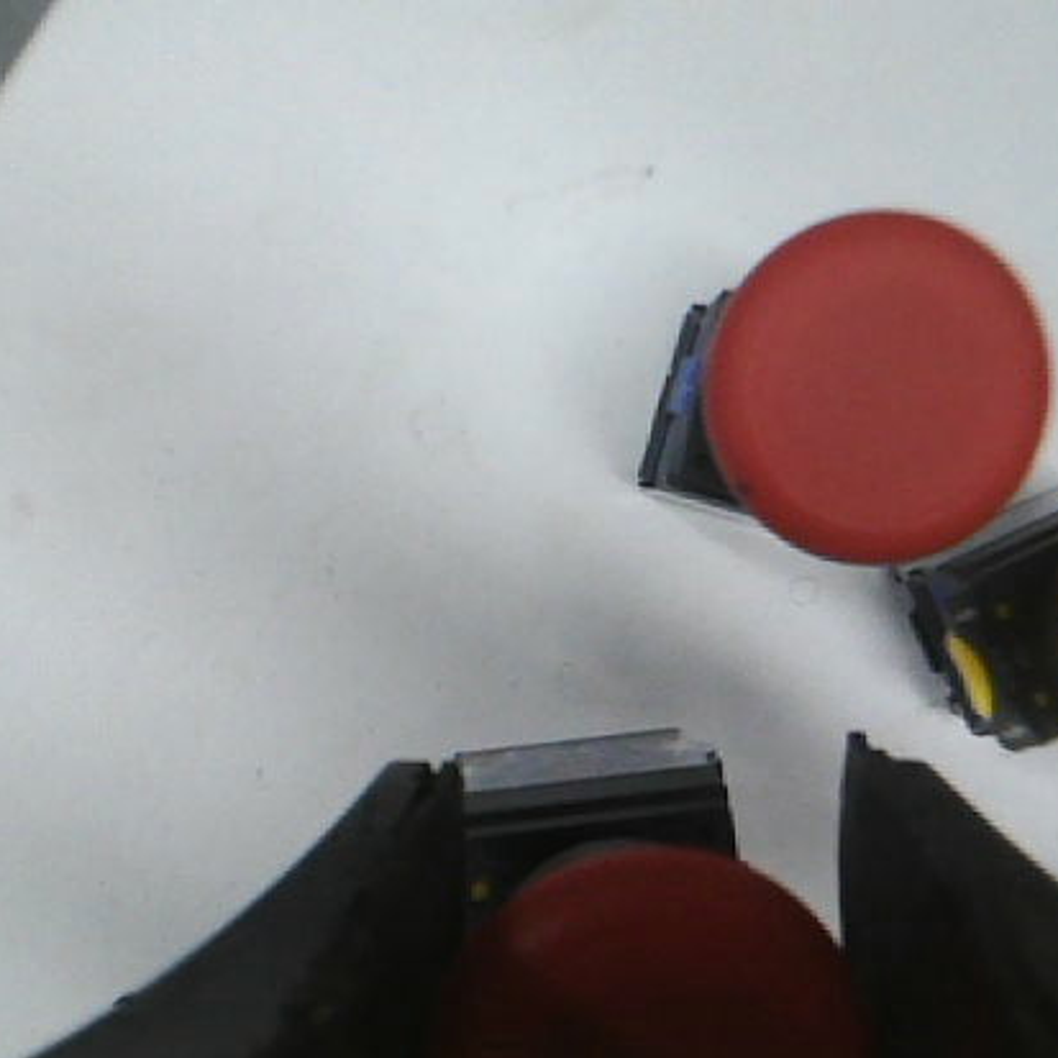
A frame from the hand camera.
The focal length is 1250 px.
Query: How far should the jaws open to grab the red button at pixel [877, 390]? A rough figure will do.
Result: 4cm
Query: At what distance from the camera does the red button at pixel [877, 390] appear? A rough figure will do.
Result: 14cm
